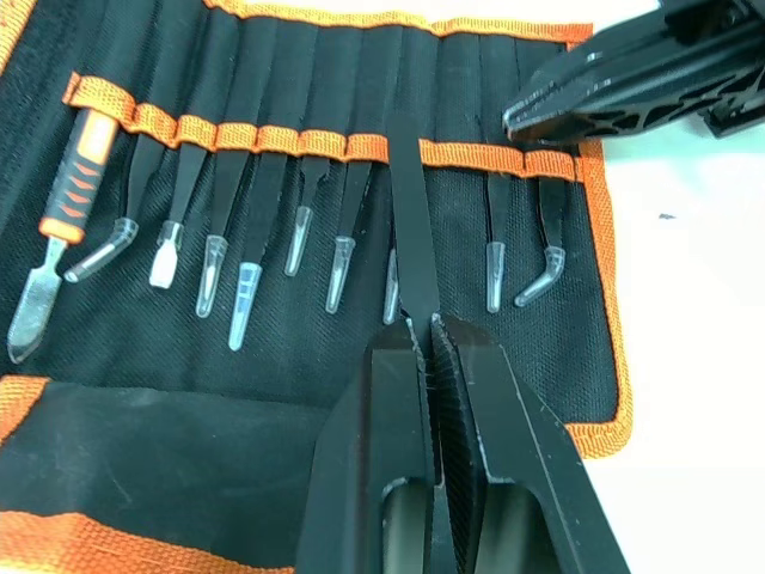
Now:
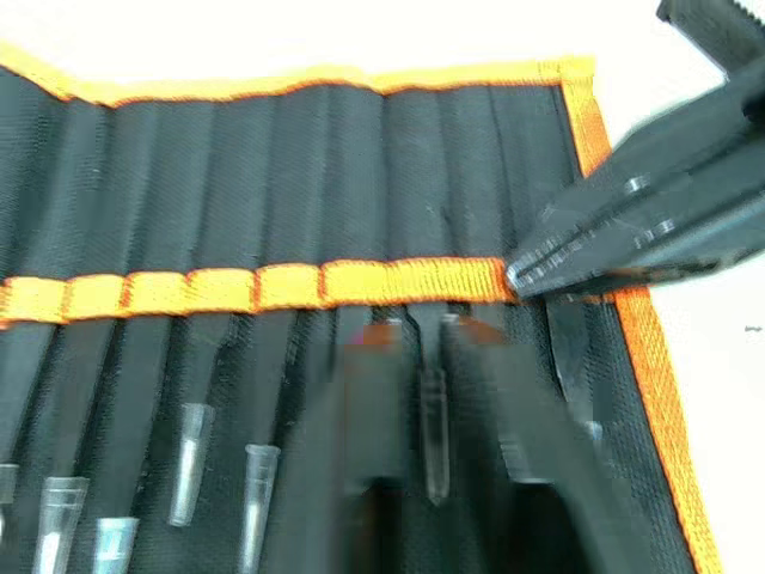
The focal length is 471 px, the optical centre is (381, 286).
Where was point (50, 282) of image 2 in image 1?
[206, 122]
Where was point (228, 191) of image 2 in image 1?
[328, 85]
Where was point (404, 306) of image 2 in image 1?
[445, 171]
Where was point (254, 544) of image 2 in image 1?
[337, 291]
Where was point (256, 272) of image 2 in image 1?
[347, 137]
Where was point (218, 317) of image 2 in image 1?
[320, 160]
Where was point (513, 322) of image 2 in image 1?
[515, 188]
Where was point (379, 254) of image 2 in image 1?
[430, 137]
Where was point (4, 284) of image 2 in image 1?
[176, 119]
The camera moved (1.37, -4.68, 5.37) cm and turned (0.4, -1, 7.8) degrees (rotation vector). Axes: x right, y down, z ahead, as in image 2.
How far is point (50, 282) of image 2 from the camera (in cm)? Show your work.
In image 1: (206, 122)
Lens distortion: small
Without the rotation = (206, 122) rotated by (-0.4, 1, -7.8) degrees = (195, 151)
Disparity in x = 195 - 50 = 145 px
Pixels from centre = 195 - 381 = -186 px
Depth = (focal length · move right - pixels from centre · move ahead) / disparity = (471 · 1.37 - (-186) · 5.37) / 145 = (645.27 - (-998.82)) / 145 = 1644.09 / 145 = 11.3 cm
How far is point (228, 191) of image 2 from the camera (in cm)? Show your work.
In image 1: (328, 85)
Lens distortion: small
Without the rotation = (328, 85) rotated by (-0.4, 1, -7.8) degrees = (310, 98)
Disparity in y = 98 - 191 = -93 px
Pixels from centre = 98 - 286 = -188 px
Depth = (focal length · move down - pixels from centre · move ahead) / disparity = (471 · (-4.68) - (-188) · 5.37) / (-93) = (-2204.28 - (-1009.56)) / (-93) = -1194.72 / (-93) = 12.8 cm
